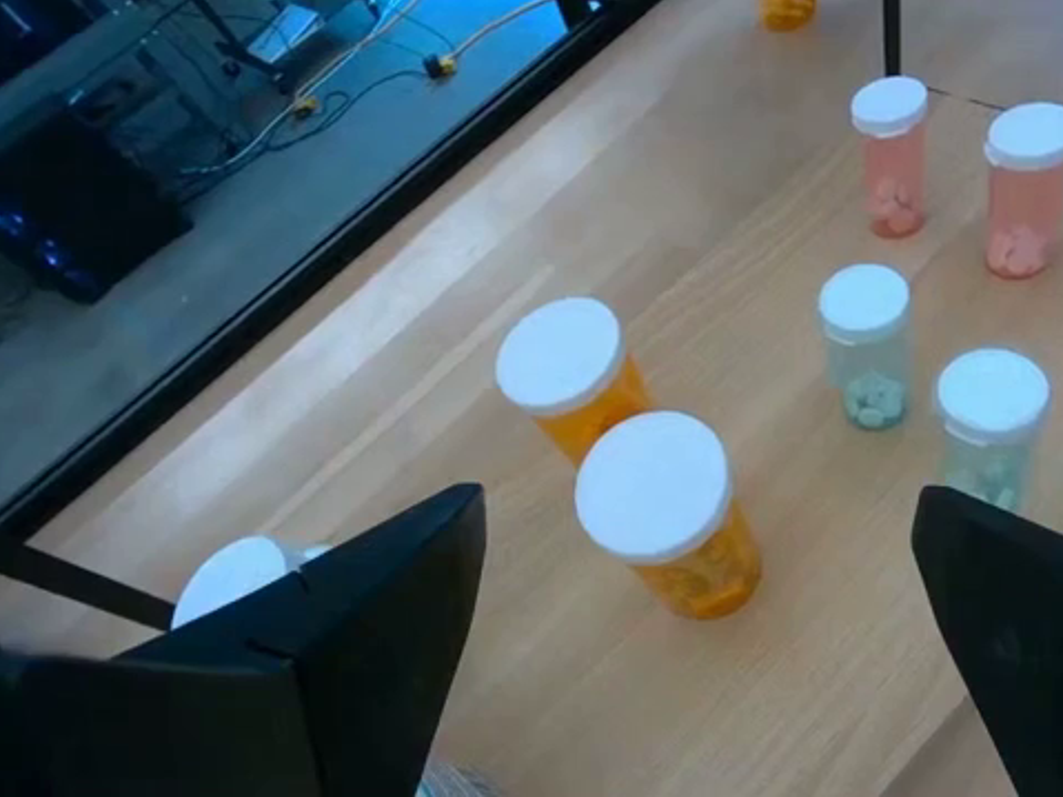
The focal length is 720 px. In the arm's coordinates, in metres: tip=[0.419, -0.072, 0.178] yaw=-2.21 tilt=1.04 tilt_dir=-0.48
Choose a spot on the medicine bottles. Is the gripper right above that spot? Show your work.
Medicine bottles: at (680, 527)
Spot straight below the gripper: (785, 742)
Offset right in the picture ≈ -0.016 m
Offset up in the picture ≈ 0.039 m
Picture right, in the arm's axes = (cos(yaw), sin(yaw)) = (cos(-2.21), sin(-2.21)) = (-0.597, -0.803)
Picture up, in the arm's axes = (-sin(yaw), cos(yaw)) = (0.803, -0.597)
Move = offset right × picture right + offset up × picture up = -0.016 × (-0.597, -0.803) + 0.039 × (0.803, -0.597) = (0.041, -0.010) m
Target = tip + move = (0.419, -0.072) + (0.041, -0.010) = (0.460, -0.082) m
Distance to move = √(0.041² + (-0.010)²) = 0.042 m
Lined up (within 0.02 m)? 0.042 ≥ 0.02, so no
